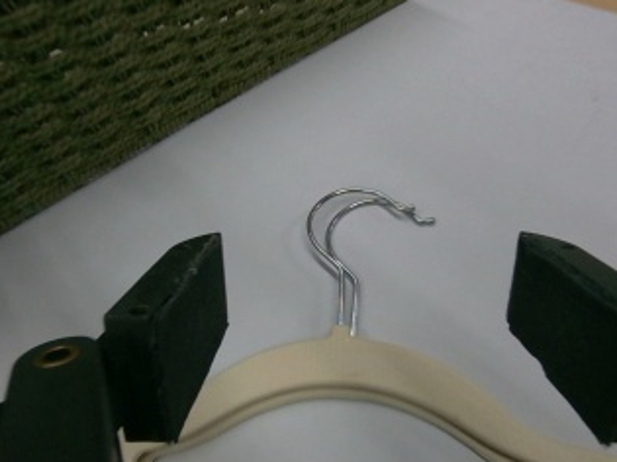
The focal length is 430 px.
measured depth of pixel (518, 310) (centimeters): 10
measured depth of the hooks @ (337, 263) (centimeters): 20
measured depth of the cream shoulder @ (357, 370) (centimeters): 16
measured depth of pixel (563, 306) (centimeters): 8
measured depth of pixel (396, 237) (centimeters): 20
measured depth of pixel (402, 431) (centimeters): 15
